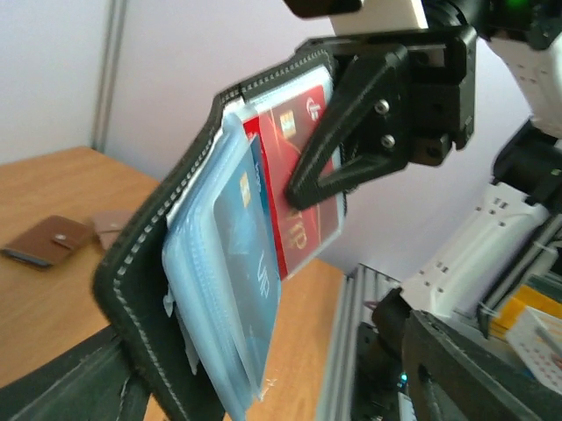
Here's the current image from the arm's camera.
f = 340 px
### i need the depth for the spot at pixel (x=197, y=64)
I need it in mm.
Around 746 mm.

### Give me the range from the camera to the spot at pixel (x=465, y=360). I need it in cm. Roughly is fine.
Around 7 cm.

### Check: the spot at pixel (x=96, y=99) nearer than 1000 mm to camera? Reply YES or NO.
YES.

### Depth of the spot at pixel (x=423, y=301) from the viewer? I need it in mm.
Around 442 mm.

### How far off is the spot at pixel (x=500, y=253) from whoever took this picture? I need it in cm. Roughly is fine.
Around 42 cm.

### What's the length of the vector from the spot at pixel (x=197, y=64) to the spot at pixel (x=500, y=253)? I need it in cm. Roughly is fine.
Around 67 cm.

